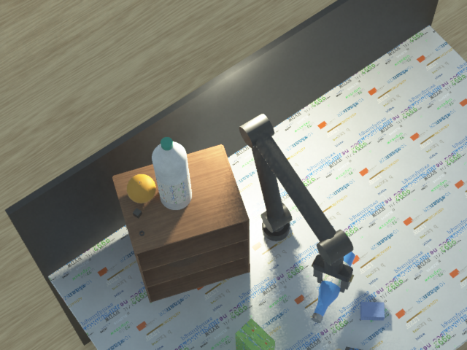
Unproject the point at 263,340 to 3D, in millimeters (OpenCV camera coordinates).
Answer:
(83, 465, 2666)

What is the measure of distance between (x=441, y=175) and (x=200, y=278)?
85.2cm

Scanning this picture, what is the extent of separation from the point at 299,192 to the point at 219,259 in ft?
1.320

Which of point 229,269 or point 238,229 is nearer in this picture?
point 238,229

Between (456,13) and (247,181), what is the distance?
5.570 feet

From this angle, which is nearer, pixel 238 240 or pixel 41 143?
pixel 238 240

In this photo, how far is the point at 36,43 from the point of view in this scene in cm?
423.1

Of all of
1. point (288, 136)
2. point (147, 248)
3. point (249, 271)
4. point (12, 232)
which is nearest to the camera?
point (147, 248)

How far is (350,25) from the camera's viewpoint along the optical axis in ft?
9.601

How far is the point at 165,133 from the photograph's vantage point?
8.859 ft

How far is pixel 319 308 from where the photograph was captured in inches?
107.57

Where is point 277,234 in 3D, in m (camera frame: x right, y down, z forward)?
(0.138, 0.185, 2.950)

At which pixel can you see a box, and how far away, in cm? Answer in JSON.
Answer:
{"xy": [372, 310], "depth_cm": 283.9}

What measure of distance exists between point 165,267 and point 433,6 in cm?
129.3

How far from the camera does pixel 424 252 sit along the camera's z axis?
295.2cm

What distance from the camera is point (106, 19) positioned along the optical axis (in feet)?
14.044

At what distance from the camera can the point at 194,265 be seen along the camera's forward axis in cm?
279.7

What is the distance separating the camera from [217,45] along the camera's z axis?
4207 mm
